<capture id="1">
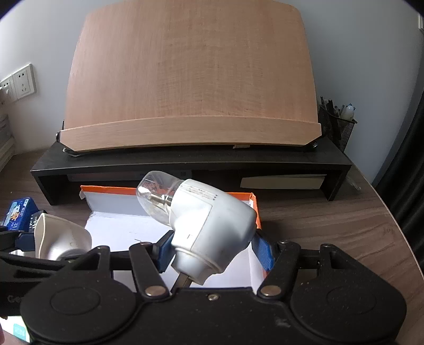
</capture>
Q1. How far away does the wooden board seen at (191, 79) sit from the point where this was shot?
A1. It's about 23.3 cm away.

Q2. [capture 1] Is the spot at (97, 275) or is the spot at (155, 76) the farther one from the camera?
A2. The spot at (155, 76) is the farther one.

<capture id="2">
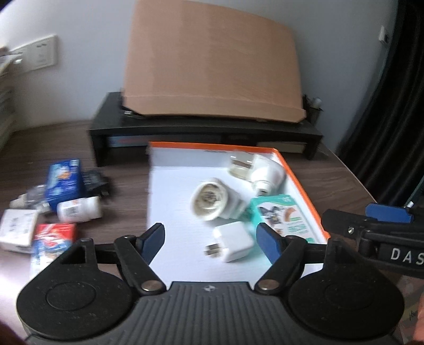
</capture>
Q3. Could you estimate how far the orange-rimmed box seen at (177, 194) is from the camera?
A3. Roughly 29.3 cm from the viewpoint.

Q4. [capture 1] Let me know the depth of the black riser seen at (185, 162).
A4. The depth is 22.0 cm.

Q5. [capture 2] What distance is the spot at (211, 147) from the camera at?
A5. About 32.8 cm from the camera.

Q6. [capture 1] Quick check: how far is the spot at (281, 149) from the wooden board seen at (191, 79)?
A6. I get 15.0 cm.

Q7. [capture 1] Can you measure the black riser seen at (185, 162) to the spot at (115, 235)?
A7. Around 12.8 cm.

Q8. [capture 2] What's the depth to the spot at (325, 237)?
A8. I'd estimate 22.0 cm.

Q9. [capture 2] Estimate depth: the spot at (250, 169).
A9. That's 31.6 cm.

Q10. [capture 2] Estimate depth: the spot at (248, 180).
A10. 33.2 cm.

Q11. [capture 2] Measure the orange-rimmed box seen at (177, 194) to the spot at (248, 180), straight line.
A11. The distance is about 12.4 cm.

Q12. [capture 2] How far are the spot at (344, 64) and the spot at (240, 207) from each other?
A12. roughly 67.8 cm

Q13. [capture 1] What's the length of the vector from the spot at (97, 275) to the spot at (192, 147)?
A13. Looks like 20.0 cm.

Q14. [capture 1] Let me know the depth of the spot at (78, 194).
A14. Roughly 27.5 cm from the viewpoint.

